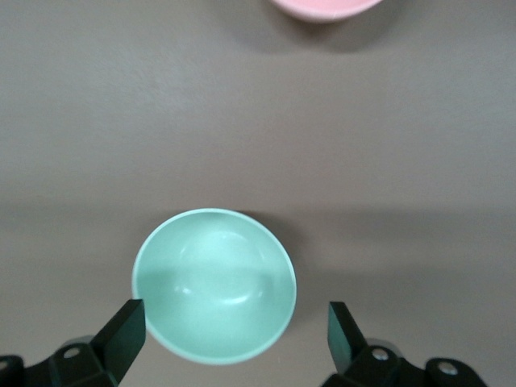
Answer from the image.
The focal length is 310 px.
<question>Is the bowl at (214, 285) still farther away than 0.06 metres along the line the tool tip is pointing? Write 1 for yes and 0 for no.</question>
<answer>1</answer>
<question>How far to the side of the end effector does the bowl at (214, 285) lie? I need it in m. Tell me briefly.</question>
<answer>For the bowl at (214, 285): 0.033 metres to the left.</answer>
